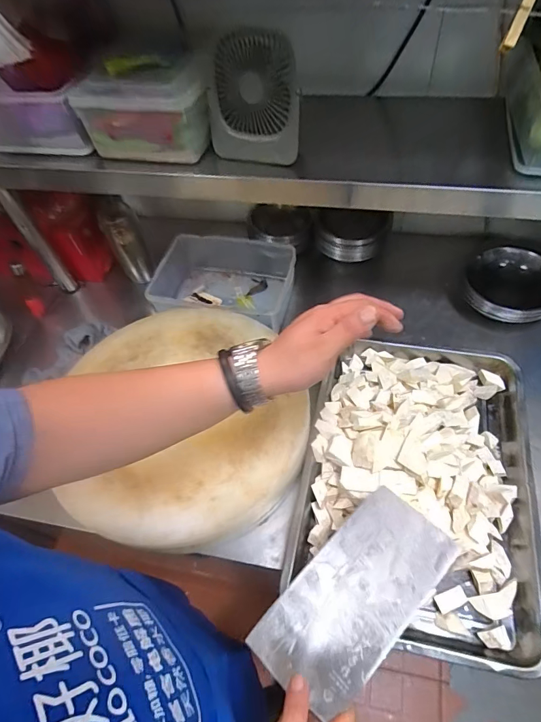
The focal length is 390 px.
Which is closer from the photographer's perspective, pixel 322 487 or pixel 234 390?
pixel 234 390

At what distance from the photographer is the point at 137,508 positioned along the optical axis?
51.3 centimetres

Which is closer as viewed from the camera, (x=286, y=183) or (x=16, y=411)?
(x=16, y=411)

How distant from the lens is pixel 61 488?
1.730 feet

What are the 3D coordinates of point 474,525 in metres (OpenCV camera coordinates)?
(0.281, 0.228, 0.500)

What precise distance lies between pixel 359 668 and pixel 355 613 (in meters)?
0.05

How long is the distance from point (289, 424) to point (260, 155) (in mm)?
392

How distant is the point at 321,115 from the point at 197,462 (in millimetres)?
578

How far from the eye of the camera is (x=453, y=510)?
1.683 feet

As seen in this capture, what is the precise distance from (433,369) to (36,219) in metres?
0.80

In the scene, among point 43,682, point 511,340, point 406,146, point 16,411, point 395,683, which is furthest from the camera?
point 395,683

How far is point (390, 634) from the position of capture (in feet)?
1.22

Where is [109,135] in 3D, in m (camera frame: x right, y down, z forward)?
(-0.224, -0.312, 0.587)

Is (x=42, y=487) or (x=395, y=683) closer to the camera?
(x=42, y=487)

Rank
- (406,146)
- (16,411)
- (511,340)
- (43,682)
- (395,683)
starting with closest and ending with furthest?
(43,682) → (16,411) → (406,146) → (511,340) → (395,683)

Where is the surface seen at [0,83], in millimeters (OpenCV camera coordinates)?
(-335, -341, 535)

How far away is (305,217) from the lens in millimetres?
852

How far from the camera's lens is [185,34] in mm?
593

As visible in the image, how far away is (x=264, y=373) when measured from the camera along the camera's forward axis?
1.196 ft

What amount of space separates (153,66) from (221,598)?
1.21 meters

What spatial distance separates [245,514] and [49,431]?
0.27 m

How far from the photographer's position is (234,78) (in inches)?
20.55

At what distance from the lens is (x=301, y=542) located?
538 mm
